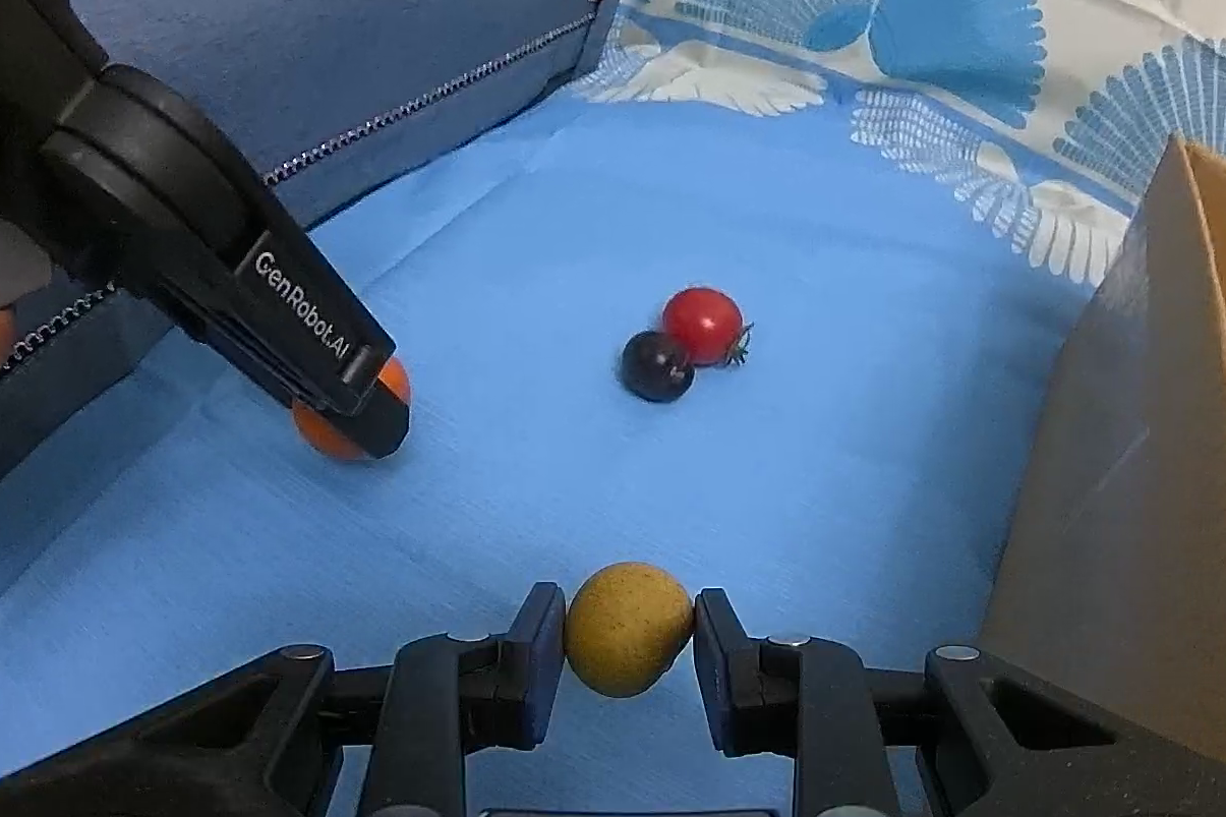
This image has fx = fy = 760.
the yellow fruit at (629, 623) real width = 0.9 inches
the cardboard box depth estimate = 5.6 inches
